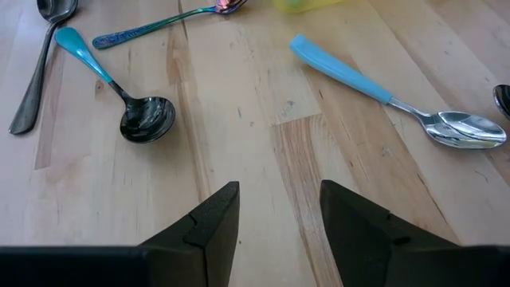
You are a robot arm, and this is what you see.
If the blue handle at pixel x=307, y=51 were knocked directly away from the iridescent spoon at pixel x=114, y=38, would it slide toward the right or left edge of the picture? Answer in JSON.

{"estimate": "right"}

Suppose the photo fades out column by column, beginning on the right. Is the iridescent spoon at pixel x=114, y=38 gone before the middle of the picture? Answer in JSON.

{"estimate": "no"}

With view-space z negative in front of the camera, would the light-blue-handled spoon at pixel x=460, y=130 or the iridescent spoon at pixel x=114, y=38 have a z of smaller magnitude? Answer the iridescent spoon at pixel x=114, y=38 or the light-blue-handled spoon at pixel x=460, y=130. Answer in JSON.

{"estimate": "the light-blue-handled spoon"}

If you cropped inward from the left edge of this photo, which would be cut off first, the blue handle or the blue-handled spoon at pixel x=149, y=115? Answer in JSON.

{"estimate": "the blue-handled spoon"}

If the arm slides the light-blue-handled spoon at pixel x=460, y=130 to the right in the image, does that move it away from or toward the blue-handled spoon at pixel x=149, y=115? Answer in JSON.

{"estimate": "away from"}

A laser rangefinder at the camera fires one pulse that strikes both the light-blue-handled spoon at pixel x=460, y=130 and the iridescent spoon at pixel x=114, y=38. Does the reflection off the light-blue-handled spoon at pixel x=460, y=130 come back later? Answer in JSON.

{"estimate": "no"}

